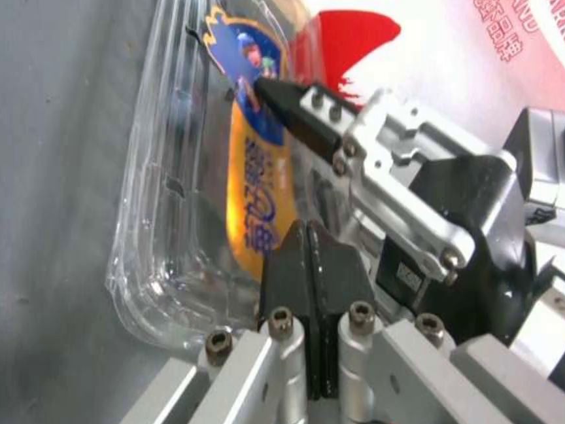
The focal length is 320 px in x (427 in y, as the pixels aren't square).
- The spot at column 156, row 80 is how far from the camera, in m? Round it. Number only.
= 0.15
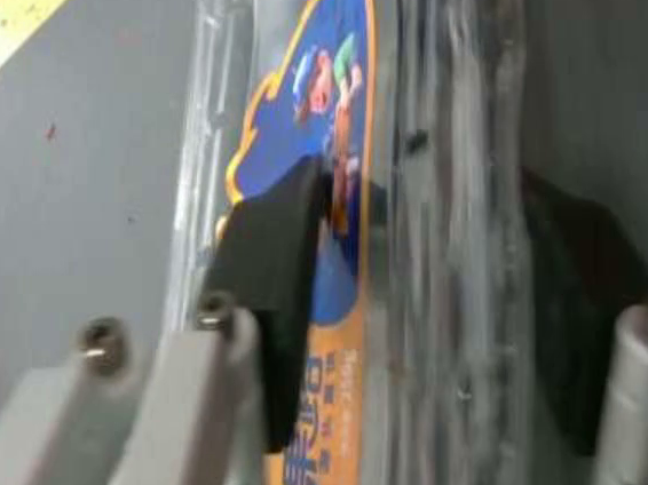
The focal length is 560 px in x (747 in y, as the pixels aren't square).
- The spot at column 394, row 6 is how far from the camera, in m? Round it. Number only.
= 0.14
